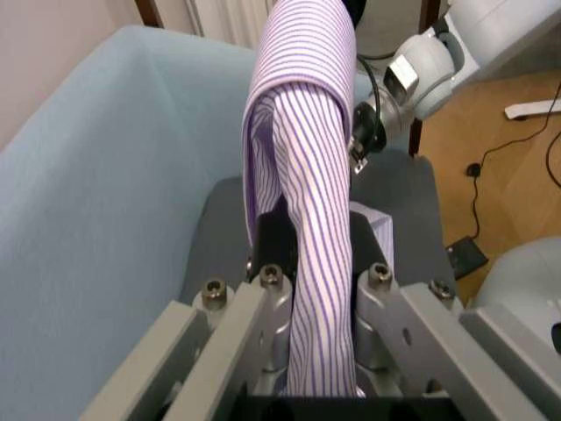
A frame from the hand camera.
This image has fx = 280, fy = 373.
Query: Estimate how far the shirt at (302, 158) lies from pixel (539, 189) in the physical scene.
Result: 1.391 m
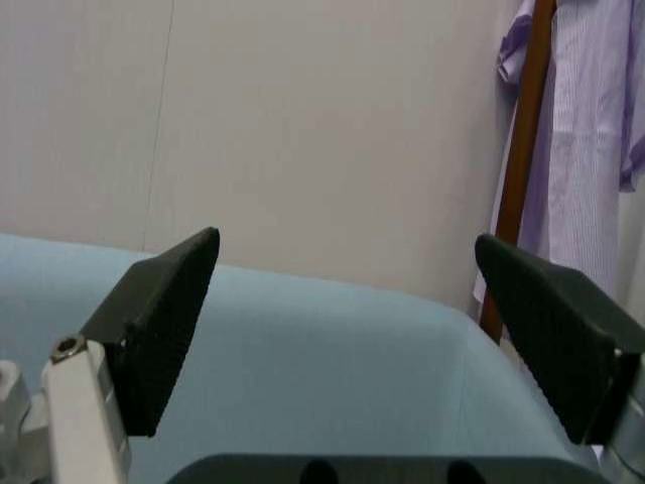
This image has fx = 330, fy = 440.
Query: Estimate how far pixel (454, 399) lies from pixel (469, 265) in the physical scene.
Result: 0.255 m
